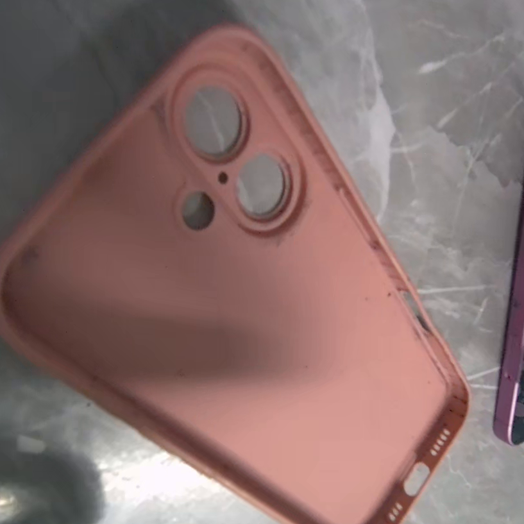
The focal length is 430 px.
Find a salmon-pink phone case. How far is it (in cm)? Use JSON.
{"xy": [249, 335], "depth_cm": 11.5}
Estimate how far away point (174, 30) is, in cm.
8.8
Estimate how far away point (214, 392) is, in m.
0.11
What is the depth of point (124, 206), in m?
0.09
